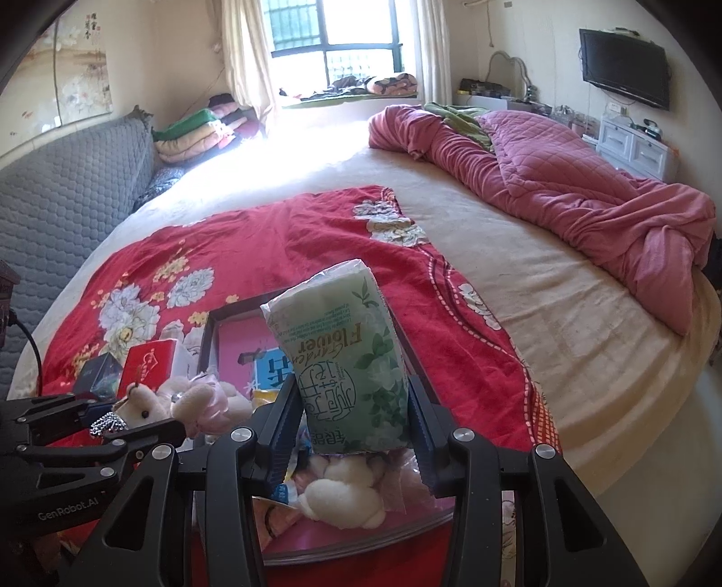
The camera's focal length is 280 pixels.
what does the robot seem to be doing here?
it looks like it's sorting things on a bed, moving them into or out of a tray.
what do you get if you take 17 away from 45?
you get 28.
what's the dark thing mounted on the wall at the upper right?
it's a flat-screen tv.
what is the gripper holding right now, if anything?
it's holding a pale green and white soft pack, which looks like tissues.
How far back is point (323,182) relative to the green tissue pack at pixel (345,357), as seen by the camera? Give it in metres. No need to be exact.
0.65
